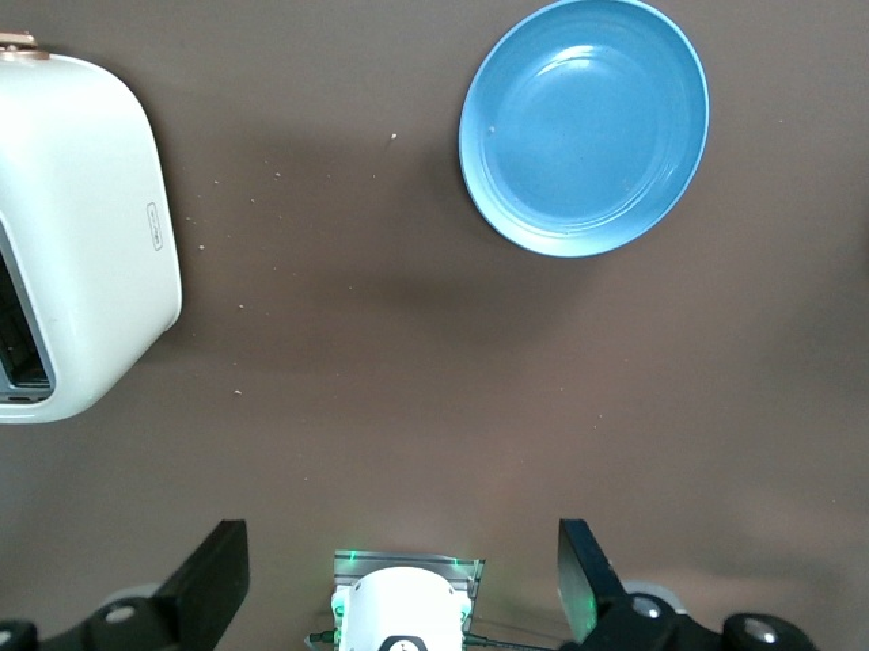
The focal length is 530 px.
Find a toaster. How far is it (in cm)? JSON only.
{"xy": [88, 270], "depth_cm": 33.4}
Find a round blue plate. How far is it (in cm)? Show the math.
Position in the image: (584, 129)
Edge pixels: (460, 128), (706, 128)
Apparent size = 706 − 460 = 246 px
Real size ≈ 19.5 cm
Depth = focal length × real size ÷ apparent size = 530 × 19.5 ÷ 246 = 42.0 cm
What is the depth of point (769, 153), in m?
0.45
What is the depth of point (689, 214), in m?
0.47
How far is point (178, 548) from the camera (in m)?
0.66
